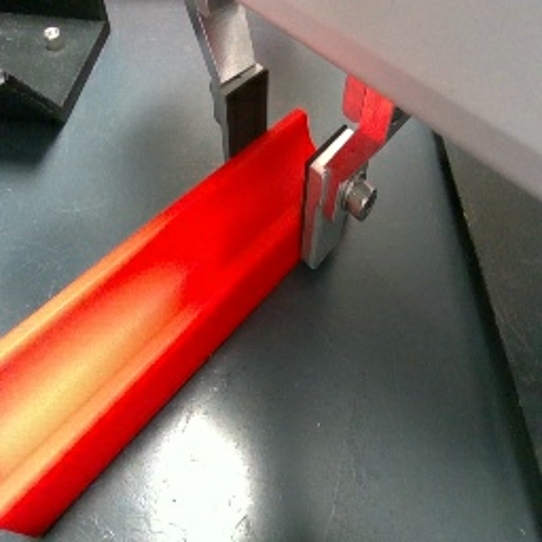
- the surface at (236,244) depth (from camera): 129 millimeters
- the surface at (142,280) depth (from camera): 121 millimeters
- the surface at (102,454) depth (from camera): 108 millimeters
- the surface at (172,261) depth (from camera): 126 millimeters
- the surface at (53,411) depth (from camera): 106 millimeters
- the surface at (210,456) depth (from camera): 109 millimeters
- the surface at (208,356) z-depth: 122 millimeters
